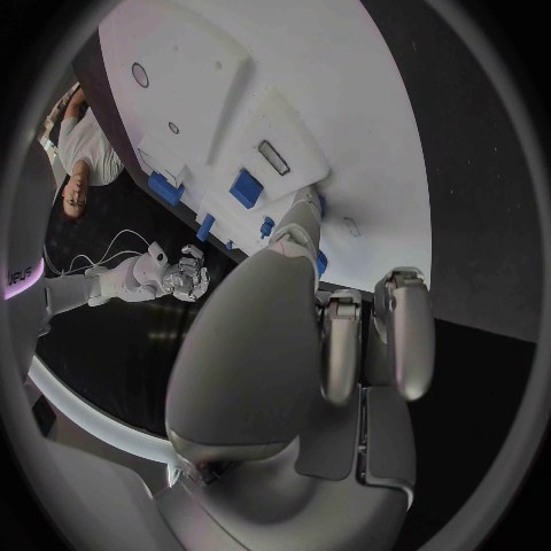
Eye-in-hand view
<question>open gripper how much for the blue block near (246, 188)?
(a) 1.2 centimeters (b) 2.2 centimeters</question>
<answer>b</answer>
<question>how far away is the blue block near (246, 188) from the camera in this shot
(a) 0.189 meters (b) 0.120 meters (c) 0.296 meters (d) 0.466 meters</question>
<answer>b</answer>
